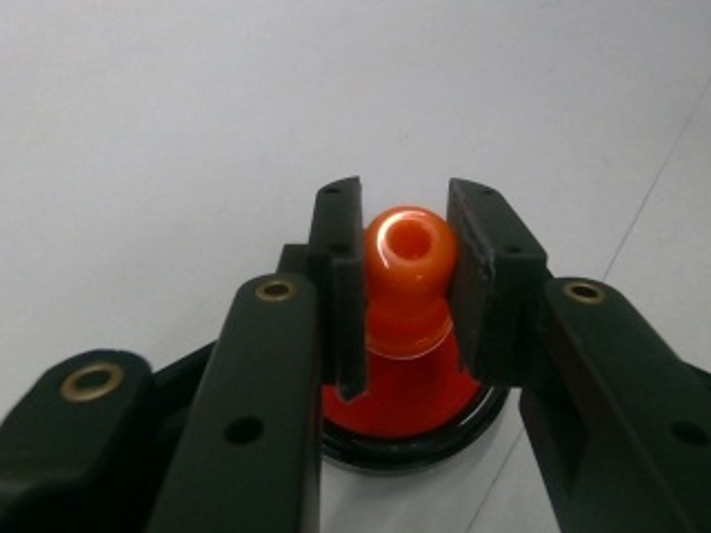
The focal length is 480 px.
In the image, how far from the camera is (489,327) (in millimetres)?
80

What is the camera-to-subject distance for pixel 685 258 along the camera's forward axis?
154mm

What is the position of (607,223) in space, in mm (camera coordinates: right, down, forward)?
(86, -15, 162)

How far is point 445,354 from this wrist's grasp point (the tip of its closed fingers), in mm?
34

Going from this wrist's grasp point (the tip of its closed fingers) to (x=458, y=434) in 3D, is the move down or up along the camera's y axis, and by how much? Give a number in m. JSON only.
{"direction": "down", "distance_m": 0.044}

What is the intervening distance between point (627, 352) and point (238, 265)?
0.116 meters

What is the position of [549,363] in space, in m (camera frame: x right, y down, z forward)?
(0.029, 0.014, 0.071)

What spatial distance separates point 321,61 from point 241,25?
0.150 ft

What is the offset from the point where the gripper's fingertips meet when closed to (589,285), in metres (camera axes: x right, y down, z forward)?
(0.028, 0.008, -0.034)

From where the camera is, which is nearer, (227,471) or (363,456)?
(227,471)

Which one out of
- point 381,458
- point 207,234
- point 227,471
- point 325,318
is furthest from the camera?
point 207,234

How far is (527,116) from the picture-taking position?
7.55 inches

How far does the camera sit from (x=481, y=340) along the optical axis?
0.268ft

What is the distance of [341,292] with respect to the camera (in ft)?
0.250

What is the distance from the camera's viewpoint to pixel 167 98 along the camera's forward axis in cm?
19.4

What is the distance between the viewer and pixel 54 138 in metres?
0.181

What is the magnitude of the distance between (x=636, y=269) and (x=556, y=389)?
10.3cm

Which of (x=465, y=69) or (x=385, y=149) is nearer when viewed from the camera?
(x=385, y=149)

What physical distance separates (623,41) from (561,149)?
0.089 meters

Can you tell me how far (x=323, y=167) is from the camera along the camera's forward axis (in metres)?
0.175

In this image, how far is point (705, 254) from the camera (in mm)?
155

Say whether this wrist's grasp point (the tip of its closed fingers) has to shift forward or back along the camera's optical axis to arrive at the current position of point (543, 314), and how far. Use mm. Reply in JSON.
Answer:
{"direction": "back", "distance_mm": 35}

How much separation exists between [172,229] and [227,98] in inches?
2.63

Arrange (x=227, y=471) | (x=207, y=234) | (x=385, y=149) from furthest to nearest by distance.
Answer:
(x=385, y=149)
(x=207, y=234)
(x=227, y=471)

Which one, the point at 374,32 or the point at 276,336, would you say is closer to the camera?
the point at 276,336

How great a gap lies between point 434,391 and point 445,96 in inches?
5.12

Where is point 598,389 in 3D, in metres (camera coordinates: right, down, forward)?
(0.028, 0.014, 0.055)
